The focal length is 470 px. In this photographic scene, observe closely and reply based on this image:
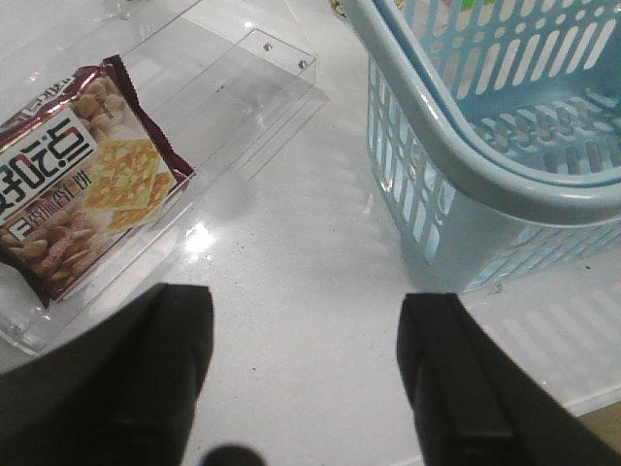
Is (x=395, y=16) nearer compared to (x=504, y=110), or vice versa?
(x=395, y=16)

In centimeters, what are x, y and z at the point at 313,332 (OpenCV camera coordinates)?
(0.2, 9.0, 35.4)

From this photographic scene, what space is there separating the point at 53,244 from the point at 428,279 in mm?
273

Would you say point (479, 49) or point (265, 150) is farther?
point (265, 150)

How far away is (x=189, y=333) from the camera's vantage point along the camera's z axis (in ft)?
0.308

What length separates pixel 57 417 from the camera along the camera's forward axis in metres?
0.065

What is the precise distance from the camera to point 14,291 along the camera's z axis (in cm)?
34.1

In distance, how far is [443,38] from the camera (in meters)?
0.381

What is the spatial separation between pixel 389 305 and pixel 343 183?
4.70 inches

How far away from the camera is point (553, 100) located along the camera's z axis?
1.539 ft

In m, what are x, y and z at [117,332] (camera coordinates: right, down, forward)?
(-0.035, 0.022, 0.088)

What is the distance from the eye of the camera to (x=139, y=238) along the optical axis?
38.9 cm

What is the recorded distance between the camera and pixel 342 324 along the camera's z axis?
0.357 metres

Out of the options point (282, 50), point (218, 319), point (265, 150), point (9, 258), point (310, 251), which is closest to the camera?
point (9, 258)

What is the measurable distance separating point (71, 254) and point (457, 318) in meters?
0.313

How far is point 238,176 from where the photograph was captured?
0.432 meters

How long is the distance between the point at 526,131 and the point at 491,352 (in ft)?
1.342

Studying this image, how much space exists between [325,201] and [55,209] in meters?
0.207

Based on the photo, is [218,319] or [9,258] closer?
[9,258]

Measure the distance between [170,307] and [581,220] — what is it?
178mm

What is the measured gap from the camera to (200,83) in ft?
1.625

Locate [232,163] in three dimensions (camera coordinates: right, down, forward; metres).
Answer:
(-0.073, -0.044, 0.439)

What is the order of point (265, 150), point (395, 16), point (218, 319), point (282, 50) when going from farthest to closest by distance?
point (282, 50) → point (265, 150) → point (218, 319) → point (395, 16)
